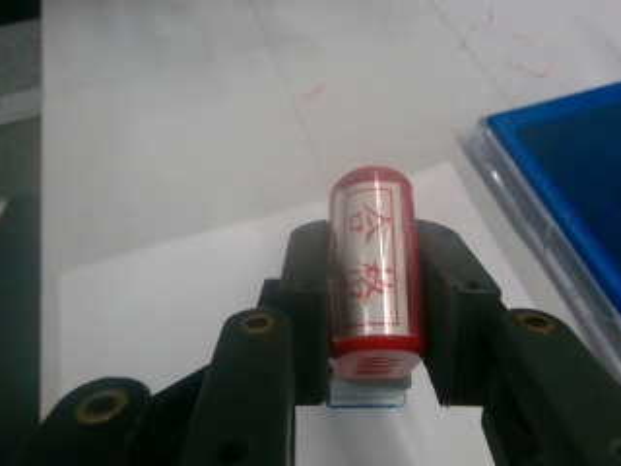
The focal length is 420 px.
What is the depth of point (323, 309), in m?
0.073
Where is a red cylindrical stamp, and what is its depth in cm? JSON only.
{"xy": [377, 348], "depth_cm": 7.4}
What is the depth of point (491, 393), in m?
0.068
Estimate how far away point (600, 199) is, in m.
0.146
